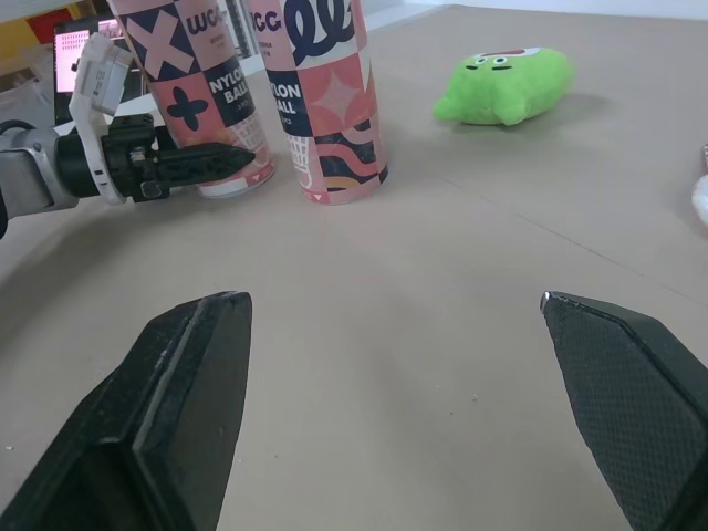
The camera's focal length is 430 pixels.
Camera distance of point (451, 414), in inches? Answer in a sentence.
From the viewpoint of this photo, point (451, 414) is 7.2 inches away.
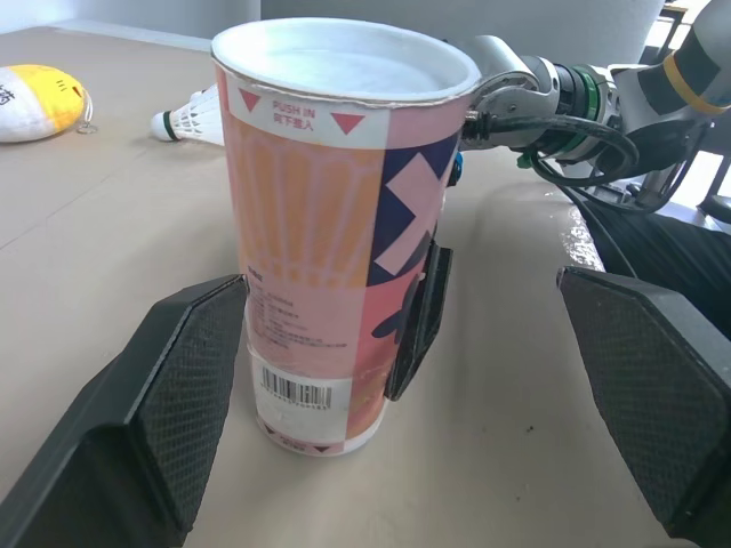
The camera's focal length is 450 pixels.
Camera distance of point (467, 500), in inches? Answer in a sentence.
From the viewpoint of this photo, point (467, 500) is 7.1 inches away.
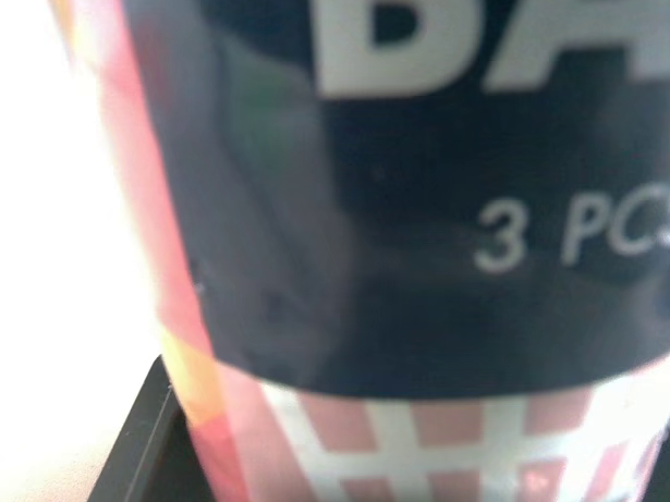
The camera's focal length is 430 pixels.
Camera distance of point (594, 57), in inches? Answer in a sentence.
From the viewpoint of this photo, point (594, 57) is 1.9 inches away.
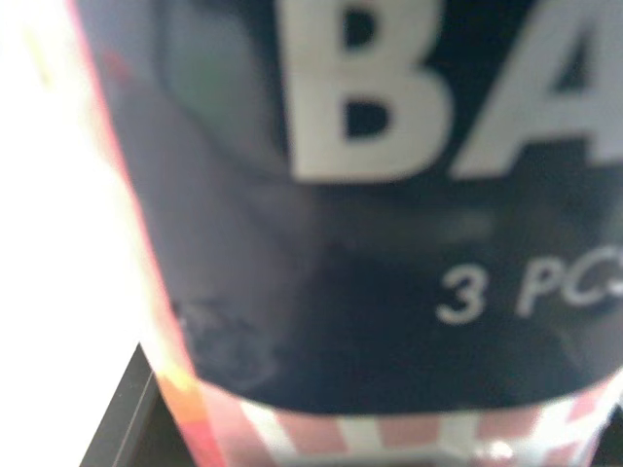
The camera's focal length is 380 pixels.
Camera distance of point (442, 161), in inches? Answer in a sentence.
From the viewpoint of this photo, point (442, 161) is 1.9 inches away.
